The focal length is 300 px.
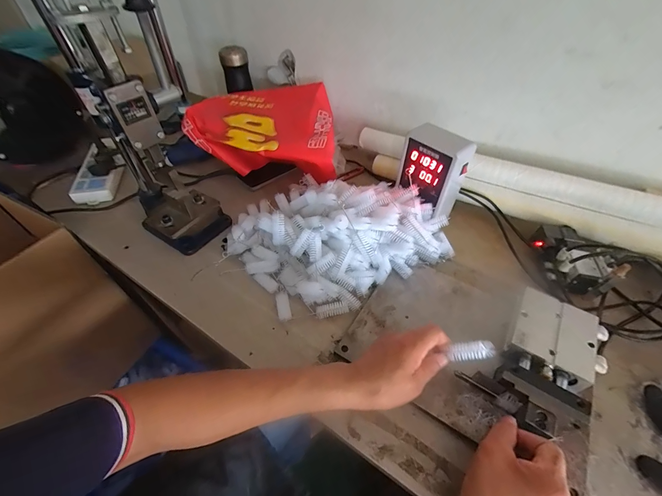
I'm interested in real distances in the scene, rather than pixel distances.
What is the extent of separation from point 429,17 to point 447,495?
736 millimetres

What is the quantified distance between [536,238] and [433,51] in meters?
0.42

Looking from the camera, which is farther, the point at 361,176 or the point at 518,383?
the point at 361,176

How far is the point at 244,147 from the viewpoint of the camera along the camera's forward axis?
0.65 m

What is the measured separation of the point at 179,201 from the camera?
56.6cm

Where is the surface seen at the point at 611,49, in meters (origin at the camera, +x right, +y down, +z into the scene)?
(0.440, -0.312, 0.469)

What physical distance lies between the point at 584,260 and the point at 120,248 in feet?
2.75

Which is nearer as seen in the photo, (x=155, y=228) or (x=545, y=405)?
(x=545, y=405)

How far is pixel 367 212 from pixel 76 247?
1.875ft

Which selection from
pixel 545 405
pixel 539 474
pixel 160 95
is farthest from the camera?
pixel 160 95

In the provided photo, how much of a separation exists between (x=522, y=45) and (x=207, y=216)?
0.65 meters

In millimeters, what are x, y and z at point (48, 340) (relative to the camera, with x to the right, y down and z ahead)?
(-564, 184, 596)

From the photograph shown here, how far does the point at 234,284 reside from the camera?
1.685 ft

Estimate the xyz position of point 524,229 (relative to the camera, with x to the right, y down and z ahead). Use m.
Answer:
(0.380, -0.037, 0.587)

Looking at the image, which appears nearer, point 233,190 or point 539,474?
point 539,474

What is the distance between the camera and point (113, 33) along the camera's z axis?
40.0 cm

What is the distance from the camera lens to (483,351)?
358mm

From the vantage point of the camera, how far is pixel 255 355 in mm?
443

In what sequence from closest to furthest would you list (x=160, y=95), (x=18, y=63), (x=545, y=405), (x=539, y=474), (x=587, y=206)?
(x=539, y=474) < (x=545, y=405) < (x=160, y=95) < (x=587, y=206) < (x=18, y=63)

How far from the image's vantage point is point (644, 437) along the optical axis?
1.224ft

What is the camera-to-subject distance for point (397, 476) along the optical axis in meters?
0.34

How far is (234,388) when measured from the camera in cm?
33.3

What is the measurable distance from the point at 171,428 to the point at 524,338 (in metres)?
0.44
